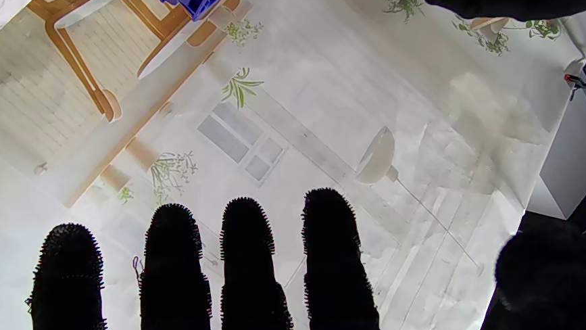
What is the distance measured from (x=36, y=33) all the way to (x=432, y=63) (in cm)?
81.2

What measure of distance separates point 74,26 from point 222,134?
10.84 inches

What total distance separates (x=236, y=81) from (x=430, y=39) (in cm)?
53.5

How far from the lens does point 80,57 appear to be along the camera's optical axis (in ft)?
1.708

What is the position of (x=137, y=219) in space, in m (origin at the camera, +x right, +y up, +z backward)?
(-0.242, -0.085, -0.553)

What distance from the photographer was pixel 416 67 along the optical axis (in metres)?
0.888

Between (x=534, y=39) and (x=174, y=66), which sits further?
(x=534, y=39)

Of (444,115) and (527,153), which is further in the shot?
(527,153)

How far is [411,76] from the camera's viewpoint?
87.2 cm

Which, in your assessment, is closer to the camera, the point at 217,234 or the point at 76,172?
the point at 76,172

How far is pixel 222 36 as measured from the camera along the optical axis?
2.224 ft

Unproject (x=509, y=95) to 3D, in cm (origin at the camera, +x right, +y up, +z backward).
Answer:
(57.6, 18.6, -104.6)

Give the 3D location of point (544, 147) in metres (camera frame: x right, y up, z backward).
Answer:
(0.713, 0.048, -1.116)

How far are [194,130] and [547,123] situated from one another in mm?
1050

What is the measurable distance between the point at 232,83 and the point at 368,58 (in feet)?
1.080

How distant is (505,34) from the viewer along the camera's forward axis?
1.098m

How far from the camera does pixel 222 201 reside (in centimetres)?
62.6

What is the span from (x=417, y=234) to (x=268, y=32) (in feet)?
1.689

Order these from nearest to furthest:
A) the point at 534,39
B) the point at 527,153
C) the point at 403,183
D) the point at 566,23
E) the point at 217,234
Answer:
the point at 217,234, the point at 403,183, the point at 527,153, the point at 534,39, the point at 566,23

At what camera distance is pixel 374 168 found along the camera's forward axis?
30.29 inches

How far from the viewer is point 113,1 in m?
0.564

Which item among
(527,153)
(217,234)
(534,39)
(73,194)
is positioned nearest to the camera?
(73,194)

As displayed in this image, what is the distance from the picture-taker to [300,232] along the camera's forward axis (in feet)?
2.222
